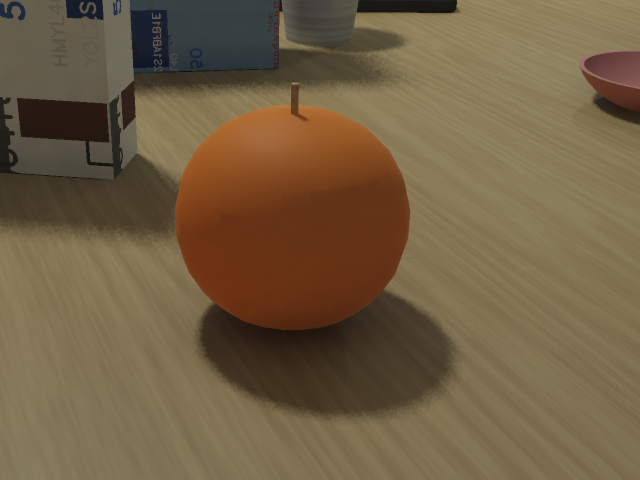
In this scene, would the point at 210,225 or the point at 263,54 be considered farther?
the point at 263,54

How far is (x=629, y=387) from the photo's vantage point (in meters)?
0.32

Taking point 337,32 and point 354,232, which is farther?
point 337,32

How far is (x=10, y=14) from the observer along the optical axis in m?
0.44

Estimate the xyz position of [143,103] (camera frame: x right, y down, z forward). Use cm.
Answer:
(-10.3, -7.9, 57.8)

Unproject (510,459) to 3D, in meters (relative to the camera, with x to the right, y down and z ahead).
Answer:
(0.054, 0.063, 0.283)

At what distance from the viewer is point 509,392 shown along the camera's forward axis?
31.4 centimetres

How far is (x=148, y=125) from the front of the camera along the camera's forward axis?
542 millimetres

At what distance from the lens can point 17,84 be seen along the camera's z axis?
0.45 m

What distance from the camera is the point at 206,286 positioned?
325 mm

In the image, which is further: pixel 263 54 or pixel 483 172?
pixel 263 54

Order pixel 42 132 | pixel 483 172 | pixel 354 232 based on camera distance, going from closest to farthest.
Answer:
pixel 354 232
pixel 42 132
pixel 483 172

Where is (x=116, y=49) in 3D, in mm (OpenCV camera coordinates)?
(-93, -87, 455)

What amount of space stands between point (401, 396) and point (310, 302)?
0.134 feet

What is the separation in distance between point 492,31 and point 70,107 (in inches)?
16.33

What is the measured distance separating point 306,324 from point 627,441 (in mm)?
106

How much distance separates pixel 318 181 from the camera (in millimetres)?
305

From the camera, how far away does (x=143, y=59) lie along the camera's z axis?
0.63 meters

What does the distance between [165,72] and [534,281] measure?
337mm

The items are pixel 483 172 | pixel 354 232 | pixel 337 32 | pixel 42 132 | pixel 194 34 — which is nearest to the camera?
pixel 354 232

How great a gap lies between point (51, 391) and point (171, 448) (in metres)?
0.05

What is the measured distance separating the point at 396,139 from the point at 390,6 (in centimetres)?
31.9

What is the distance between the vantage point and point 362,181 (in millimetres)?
311
